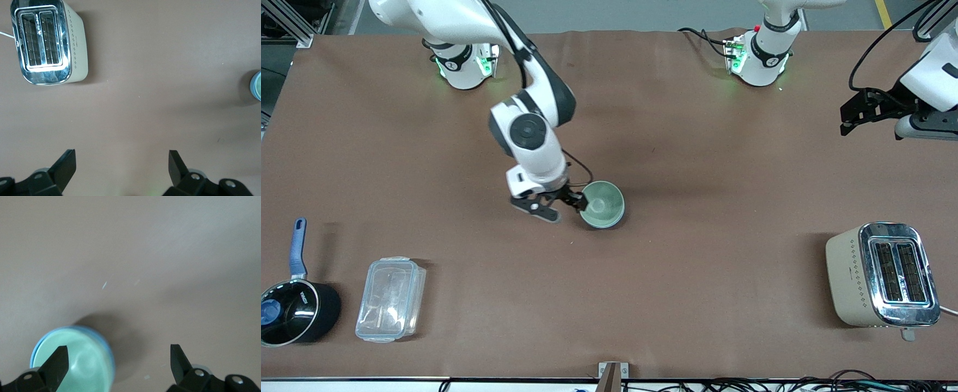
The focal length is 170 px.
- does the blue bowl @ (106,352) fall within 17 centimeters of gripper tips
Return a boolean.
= True
